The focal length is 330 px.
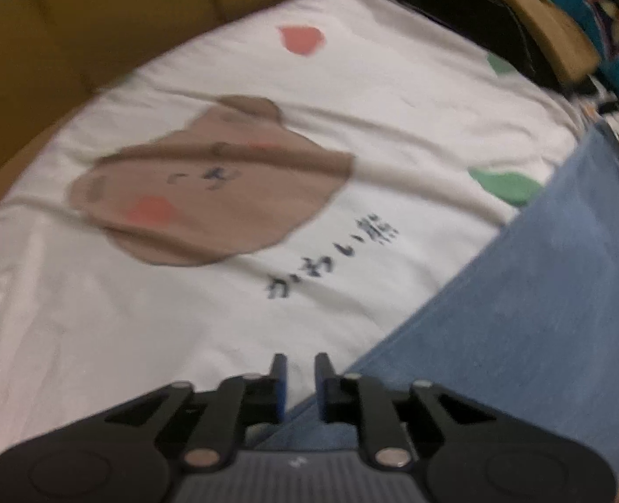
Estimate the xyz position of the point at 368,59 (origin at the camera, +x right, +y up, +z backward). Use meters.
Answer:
(0.060, 0.194, -0.279)

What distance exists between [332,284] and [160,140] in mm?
183

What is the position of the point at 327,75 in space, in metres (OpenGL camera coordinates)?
(0.017, 0.163, -0.266)

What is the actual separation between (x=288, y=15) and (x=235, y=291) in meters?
0.346

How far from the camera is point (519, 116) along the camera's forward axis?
25.1 centimetres

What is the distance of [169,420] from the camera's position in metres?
0.065

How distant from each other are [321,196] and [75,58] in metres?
0.342

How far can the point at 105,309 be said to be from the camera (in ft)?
0.582

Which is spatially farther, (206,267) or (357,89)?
(357,89)

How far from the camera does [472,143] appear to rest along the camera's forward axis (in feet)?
0.761

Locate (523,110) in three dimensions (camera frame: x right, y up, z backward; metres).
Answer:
(0.223, 0.151, -0.256)

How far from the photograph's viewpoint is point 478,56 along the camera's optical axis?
0.295m

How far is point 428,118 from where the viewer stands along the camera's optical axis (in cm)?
24.1

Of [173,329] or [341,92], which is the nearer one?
[173,329]

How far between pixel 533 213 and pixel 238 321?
223 mm

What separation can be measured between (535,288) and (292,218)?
0.559 ft

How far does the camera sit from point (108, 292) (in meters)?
0.182

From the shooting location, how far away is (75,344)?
0.166m

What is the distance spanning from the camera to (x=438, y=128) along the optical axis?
237 millimetres

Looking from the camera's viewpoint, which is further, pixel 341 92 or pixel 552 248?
pixel 341 92

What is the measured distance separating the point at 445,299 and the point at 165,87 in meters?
0.307
